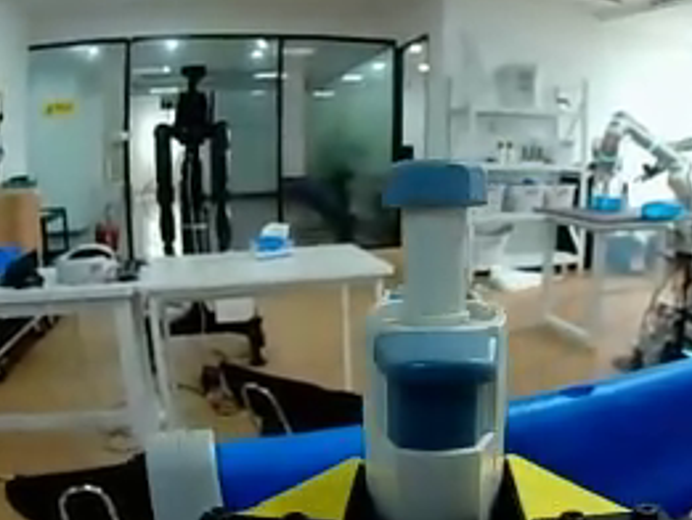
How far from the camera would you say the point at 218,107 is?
18.091ft

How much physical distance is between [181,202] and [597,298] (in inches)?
94.33

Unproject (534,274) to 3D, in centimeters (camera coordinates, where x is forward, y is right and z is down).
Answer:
(437.9, 151.9, 12.2)

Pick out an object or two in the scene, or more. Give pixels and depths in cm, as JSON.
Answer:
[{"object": "pipette stand", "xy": [669, 420], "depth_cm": 19.9}]

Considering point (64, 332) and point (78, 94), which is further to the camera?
point (78, 94)

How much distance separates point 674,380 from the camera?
8.05 inches

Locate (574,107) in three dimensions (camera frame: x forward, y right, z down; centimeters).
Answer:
(462.9, 202.1, -138.3)

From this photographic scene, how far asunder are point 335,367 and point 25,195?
2.079 m

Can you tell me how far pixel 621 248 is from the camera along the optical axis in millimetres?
4790

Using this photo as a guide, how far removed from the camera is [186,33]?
17.354 ft

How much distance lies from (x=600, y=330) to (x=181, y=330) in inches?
99.21

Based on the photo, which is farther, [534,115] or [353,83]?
[353,83]

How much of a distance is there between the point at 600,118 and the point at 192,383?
14.154ft

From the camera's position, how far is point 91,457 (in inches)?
77.70

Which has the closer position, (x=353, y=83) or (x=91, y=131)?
(x=91, y=131)

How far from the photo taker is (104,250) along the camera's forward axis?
1740mm

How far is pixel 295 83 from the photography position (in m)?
5.637

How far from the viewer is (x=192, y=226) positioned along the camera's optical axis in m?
2.984
